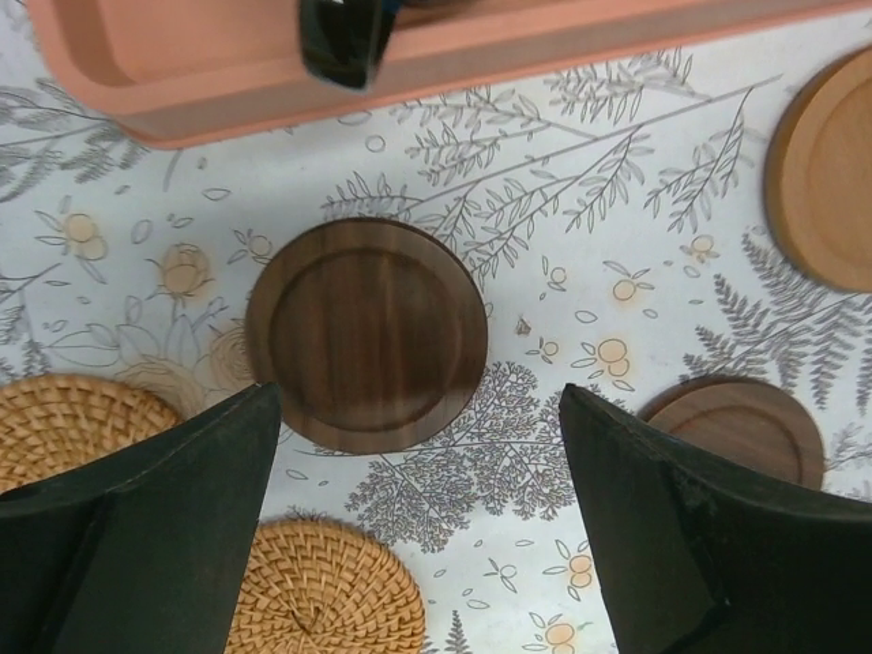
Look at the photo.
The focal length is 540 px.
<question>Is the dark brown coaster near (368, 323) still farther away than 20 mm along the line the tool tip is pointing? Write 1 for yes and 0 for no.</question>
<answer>1</answer>
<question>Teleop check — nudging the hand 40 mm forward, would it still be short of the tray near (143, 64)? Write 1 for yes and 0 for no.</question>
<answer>1</answer>
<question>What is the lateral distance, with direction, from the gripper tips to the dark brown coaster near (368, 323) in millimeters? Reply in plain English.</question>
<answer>Estimate: 20 mm left.</answer>
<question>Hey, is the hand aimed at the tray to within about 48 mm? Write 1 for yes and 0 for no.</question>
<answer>0</answer>
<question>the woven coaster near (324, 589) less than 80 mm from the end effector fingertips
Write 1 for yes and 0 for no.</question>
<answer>0</answer>
